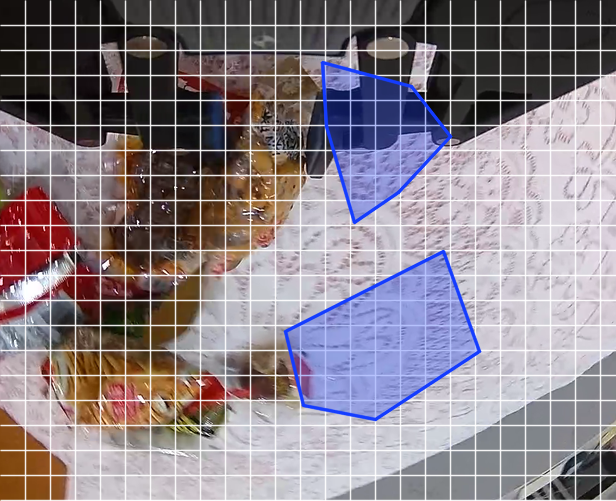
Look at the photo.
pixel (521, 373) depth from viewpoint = 0.364 meters
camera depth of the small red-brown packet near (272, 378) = 0.242 meters
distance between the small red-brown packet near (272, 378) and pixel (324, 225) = 0.101 meters
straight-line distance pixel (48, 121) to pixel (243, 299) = 0.158 meters
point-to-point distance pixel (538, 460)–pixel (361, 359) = 1.347 meters
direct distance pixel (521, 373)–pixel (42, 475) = 0.457 meters
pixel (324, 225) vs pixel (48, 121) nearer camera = Pixel (48, 121)
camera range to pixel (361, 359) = 0.276 meters
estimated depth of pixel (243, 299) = 0.221 meters
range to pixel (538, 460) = 1.148 meters
